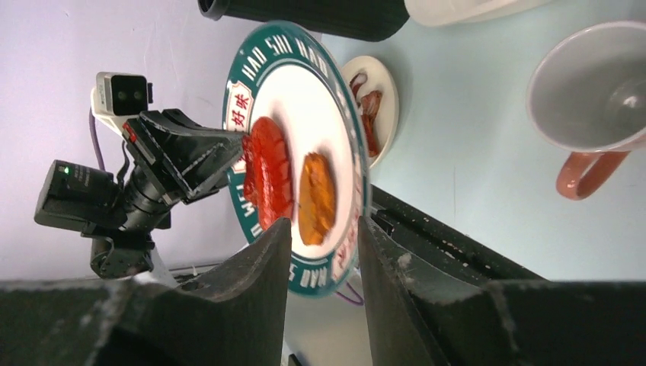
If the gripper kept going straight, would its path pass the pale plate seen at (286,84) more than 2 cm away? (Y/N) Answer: Y
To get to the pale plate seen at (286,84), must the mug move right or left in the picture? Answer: left
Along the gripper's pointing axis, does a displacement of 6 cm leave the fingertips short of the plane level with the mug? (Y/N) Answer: Y
